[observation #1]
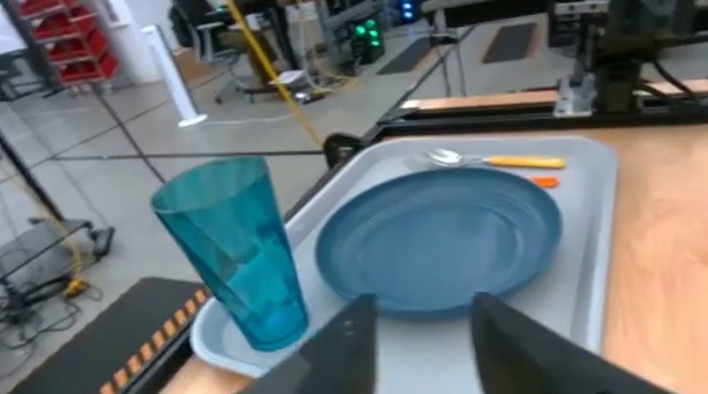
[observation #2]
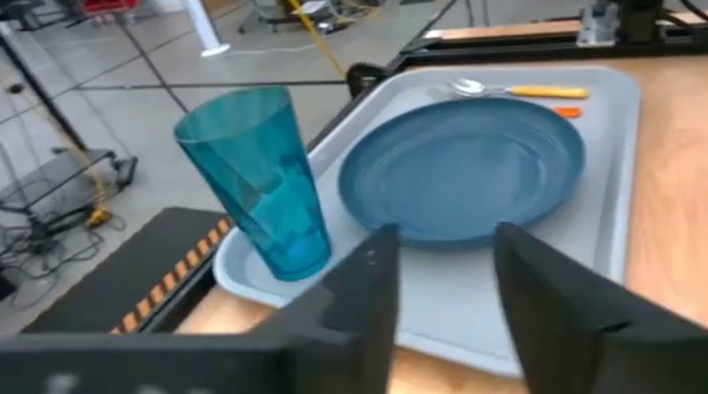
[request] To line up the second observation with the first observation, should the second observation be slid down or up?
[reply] down
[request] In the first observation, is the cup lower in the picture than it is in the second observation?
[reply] yes
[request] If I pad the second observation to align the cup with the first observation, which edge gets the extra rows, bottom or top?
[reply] top
